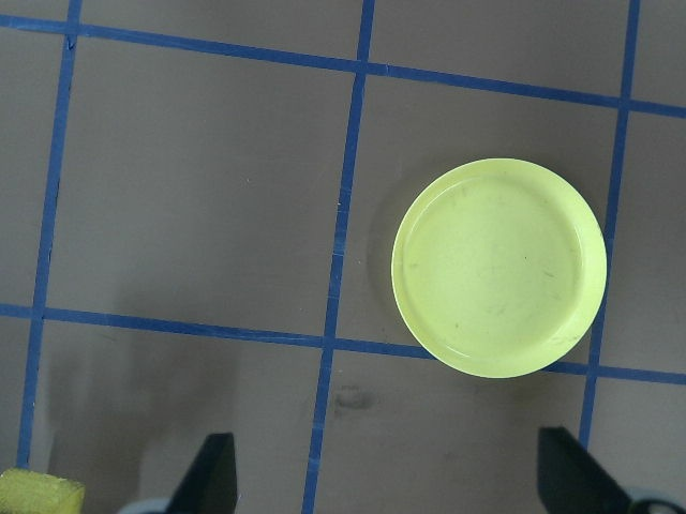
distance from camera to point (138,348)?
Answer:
41.6 centimeters
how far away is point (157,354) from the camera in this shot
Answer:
41.7 centimeters
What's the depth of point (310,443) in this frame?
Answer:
42.8 centimeters
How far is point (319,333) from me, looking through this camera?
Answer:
42.5 centimeters
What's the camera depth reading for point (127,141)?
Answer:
41.0 centimeters
